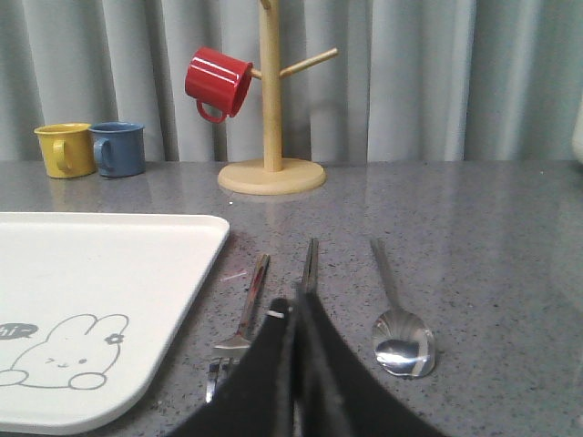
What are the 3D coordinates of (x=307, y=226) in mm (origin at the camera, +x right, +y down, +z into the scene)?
(19, 19, 459)

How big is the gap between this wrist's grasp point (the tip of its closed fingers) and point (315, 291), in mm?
222

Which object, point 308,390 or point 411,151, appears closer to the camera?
point 308,390

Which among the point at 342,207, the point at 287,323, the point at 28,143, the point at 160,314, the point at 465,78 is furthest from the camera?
the point at 28,143

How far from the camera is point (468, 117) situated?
2.245 ft

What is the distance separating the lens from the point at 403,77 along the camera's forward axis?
65.0 centimetres

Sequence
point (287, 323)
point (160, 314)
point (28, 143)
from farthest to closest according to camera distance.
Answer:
point (28, 143) > point (160, 314) > point (287, 323)

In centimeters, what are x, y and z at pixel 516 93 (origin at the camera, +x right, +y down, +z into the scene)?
(32.9, -16.5, 65.1)

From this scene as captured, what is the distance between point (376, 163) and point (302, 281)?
389mm

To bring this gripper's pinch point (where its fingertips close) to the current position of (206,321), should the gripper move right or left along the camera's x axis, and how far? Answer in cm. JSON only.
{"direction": "left", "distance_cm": 5.8}

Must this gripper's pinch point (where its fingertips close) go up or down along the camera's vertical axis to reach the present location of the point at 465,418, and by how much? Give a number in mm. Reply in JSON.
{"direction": "down", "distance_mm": 71}

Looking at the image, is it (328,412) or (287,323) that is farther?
(287,323)

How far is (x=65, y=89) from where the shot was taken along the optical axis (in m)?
0.713

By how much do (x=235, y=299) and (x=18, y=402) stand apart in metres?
0.143

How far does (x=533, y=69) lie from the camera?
25.28 inches

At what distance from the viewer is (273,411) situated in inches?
2.63

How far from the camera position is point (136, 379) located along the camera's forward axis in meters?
0.250

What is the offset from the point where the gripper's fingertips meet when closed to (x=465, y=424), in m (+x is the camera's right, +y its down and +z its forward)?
(0.083, 0.073, 0.102)

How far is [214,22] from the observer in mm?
687

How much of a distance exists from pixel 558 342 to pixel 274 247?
0.752ft

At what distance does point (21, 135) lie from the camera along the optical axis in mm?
755

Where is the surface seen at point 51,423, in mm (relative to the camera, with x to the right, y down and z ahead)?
(-109, 99, 208)

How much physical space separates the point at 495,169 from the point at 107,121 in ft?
1.987

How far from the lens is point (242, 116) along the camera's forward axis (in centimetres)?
68.7

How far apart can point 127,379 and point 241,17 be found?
55.9 centimetres

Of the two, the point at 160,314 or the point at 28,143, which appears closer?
the point at 160,314

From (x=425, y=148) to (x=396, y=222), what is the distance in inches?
11.12
